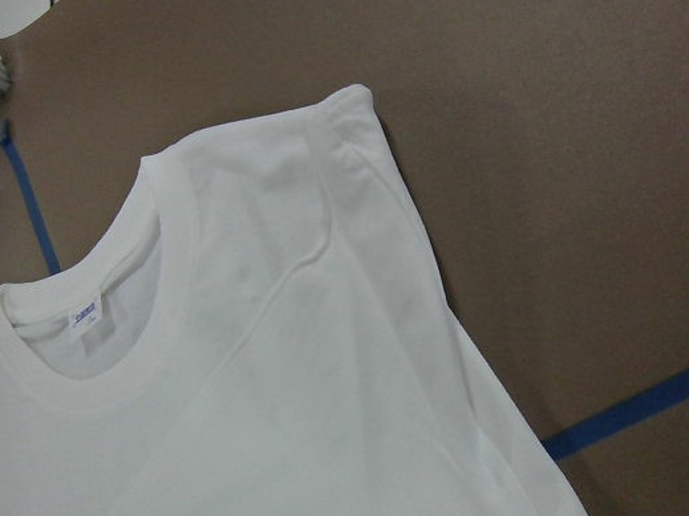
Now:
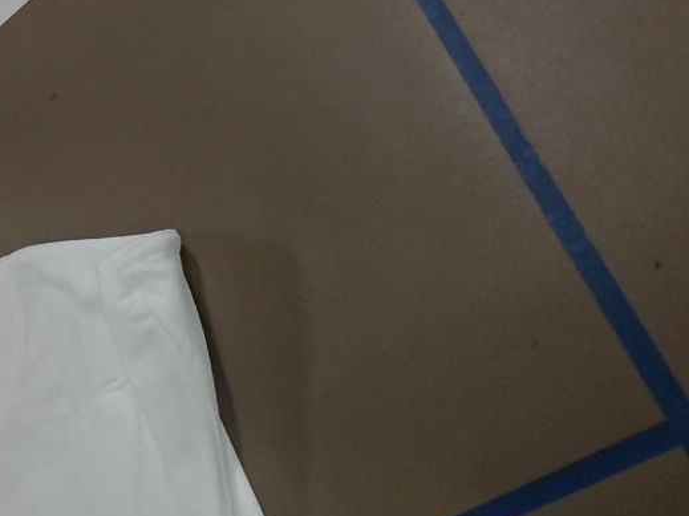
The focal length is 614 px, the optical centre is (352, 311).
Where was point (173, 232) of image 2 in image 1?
[364, 87]
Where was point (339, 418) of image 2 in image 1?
[572, 264]
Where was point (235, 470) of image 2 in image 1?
[457, 330]
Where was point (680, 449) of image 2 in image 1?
out of view
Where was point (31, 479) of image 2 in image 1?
[223, 364]
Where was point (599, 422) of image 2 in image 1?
out of view
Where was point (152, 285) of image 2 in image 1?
[360, 138]
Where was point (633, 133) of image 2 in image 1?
out of view
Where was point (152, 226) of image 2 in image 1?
[330, 92]
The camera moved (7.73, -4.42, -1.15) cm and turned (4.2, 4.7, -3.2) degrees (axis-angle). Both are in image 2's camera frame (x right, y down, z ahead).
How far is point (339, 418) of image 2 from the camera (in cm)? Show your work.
Same point in image 1: (572, 264)
Lens distortion: small
With the camera's turn undone = (572, 264) rotated by (-4.2, -4.7, 3.2) degrees = (517, 320)
Parallax in x = 517 - 339 = 178 px
Pixels from centre = 517 - 352 = 165 px
Depth = (focal length * move right - pixels from centre * move ahead) / parallax = (614 * 7.73 - 165 * (-1.15)) / 178 = (4746.22 - (-189.75)) / 178 = 4935.97 / 178 = 27.7 cm
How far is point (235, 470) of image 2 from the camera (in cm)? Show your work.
Same point in image 1: (457, 330)
Lens distortion: small
With the camera's turn undone = (457, 330) rotated by (-4.2, -4.7, 3.2) degrees = (404, 379)
Parallax in x = 404 - 235 = 169 px
Pixels from centre = 404 - 352 = 52 px
Depth = (focal length * move right - pixels from centre * move ahead) / parallax = (614 * 7.73 - 52 * (-1.15)) / 169 = (4746.22 - (-59.8)) / 169 = 4806.02 / 169 = 28.4 cm
